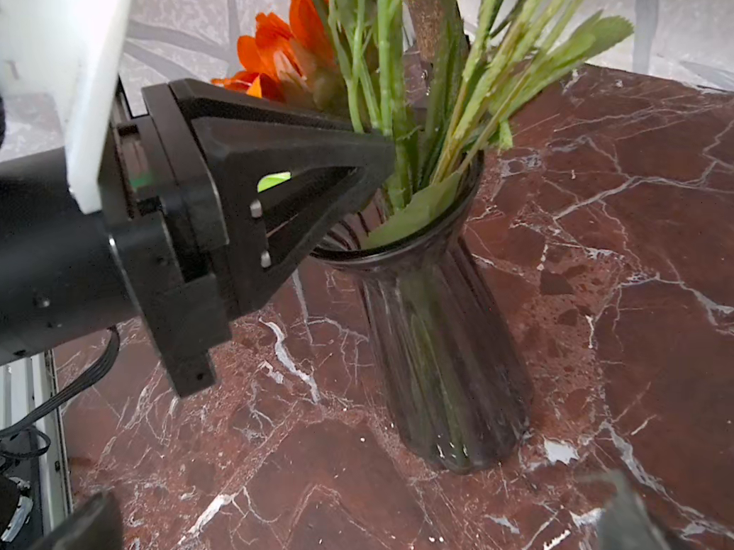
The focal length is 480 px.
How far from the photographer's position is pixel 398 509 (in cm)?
34.3

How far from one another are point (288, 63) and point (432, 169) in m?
0.071

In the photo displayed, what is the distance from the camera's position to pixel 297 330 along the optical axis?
1.564 ft

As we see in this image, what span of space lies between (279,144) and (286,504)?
0.304 metres

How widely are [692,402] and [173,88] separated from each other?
34.4cm

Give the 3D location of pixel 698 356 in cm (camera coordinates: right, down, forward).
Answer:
(22.3, 5.0, 33.1)

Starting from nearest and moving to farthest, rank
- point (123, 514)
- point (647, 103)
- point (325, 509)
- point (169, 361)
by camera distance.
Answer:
point (169, 361), point (325, 509), point (123, 514), point (647, 103)

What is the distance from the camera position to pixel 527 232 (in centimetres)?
44.7

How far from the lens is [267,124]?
154mm

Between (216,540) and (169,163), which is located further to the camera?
(216,540)

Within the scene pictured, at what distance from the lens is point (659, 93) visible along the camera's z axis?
0.491 metres

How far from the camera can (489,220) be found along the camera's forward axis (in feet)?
1.552

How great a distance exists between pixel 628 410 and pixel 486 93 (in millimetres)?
248

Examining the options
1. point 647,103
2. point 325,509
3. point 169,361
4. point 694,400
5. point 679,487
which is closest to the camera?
point 169,361

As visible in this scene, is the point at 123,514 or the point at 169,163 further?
the point at 123,514

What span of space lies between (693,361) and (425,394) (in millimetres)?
192

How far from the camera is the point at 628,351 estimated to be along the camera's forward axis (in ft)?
1.149

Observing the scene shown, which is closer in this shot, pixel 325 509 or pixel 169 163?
pixel 169 163

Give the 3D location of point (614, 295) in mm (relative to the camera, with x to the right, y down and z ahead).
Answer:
(193, 13, 380)

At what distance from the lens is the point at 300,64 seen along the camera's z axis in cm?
18.6

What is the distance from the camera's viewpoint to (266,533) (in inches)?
14.43

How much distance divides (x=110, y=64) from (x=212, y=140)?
1.25 inches

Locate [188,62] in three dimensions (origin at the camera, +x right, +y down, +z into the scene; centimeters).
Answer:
(-25.2, -28.2, 65.2)
